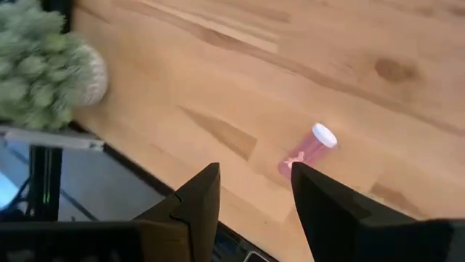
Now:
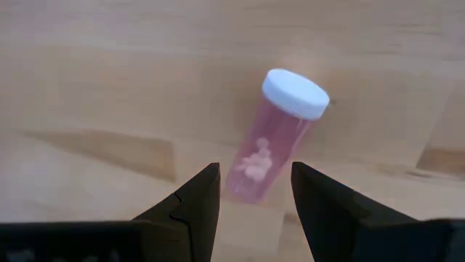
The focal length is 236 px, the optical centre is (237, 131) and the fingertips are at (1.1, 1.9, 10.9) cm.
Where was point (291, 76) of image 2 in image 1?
[324, 128]
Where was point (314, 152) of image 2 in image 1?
[324, 165]
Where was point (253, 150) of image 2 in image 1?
[295, 155]
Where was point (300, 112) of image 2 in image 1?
[325, 144]
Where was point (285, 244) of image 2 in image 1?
[291, 220]
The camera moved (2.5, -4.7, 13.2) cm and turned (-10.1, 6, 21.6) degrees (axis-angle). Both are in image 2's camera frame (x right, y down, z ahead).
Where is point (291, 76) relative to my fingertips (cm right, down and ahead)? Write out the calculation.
In image 1: (324, 128)
Lens distortion: small, but there's too little parallax to triangulate reliably
Depth by eye ≈ 9.5 cm
Right of the camera = (x − centre x) × depth / focal length = (291 − 237) × 9.5 / 236 = 2.2 cm
Down from the camera = (y − centre y) × depth / focal length = (76 − 131) × 9.5 / 236 = -2.2 cm
From the fingertips = (right, down, depth) − fingertips = (2.2, -2.2, 9.5) − (1.1, 1.9, 10.9) = (1.1, -4.1, -1.4) cm
Would the fingertips close on that exact spot? no
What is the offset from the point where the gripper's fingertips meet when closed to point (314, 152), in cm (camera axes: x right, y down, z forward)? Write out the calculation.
In image 1: (324, 165)
Lens distortion: small
Without the rotation = (324, 165) rotated by (10.1, -6, -21.6) degrees = (296, 95)
Shift in y = 95 − 152 = -57 px
Pixels from centre = 95 − 131 = -36 px
Depth = (focal length × move down − pixels from centre × move ahead) / shift = (236 × (-4.7) − (-36) × 13.2) / (-57) = (-1109.2 − (-475.2)) / (-57) = -634 / (-57) = 11.1 cm
Right of the camera = (x − centre x) × depth / focal length = (314 − 237) × 11.1 / 236 = 3.6 cm
Down from the camera = (y − centre y) × depth / focal length = (152 − 131) × 11.1 / 236 = 1.0 cm
From the fingertips = (right, down, depth) − fingertips = (3.6, 1.0, 11.1) − (1.1, 1.9, 10.9) = (2.5, -0.9, 0.2) cm
Would the fingertips close on that exact spot? maybe
